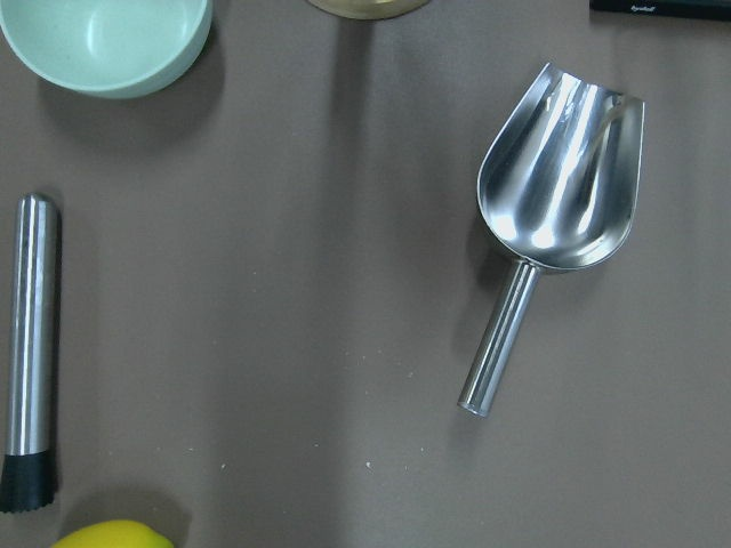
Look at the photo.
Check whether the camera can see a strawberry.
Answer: No
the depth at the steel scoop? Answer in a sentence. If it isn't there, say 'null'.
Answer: The steel scoop sits 33.7 cm from the camera.
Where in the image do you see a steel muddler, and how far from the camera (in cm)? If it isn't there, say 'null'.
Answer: (31, 344), 35.1 cm
